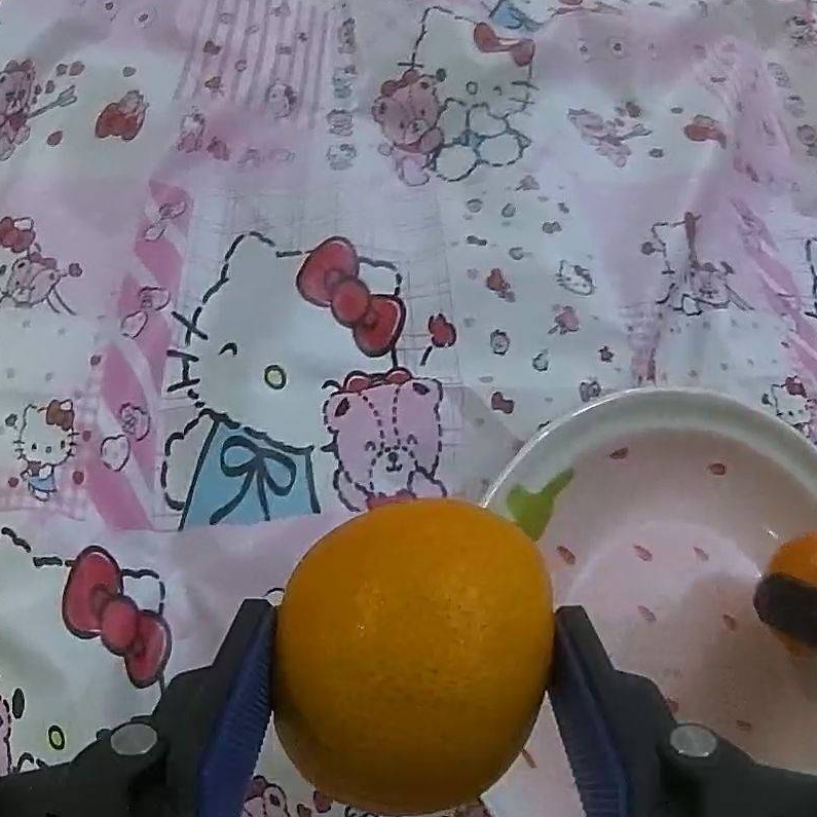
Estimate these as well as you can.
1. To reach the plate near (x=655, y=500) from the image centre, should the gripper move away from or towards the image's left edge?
away from
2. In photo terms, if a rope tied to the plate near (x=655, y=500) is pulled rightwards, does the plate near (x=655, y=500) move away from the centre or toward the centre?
away from the centre
